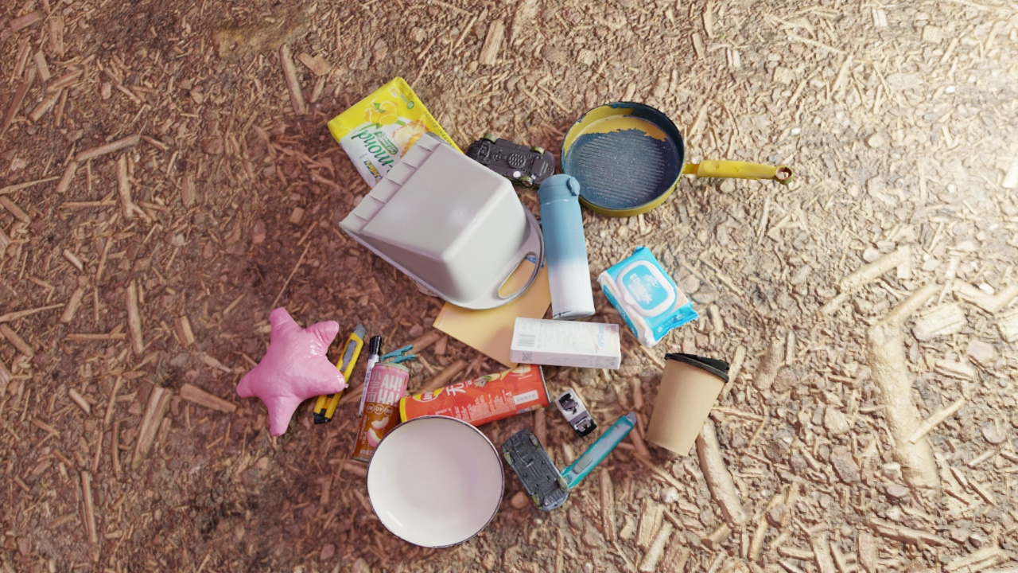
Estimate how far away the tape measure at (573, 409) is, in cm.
104.1
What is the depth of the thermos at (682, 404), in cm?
101.5
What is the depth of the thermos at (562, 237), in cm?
111.3
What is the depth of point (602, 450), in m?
1.038
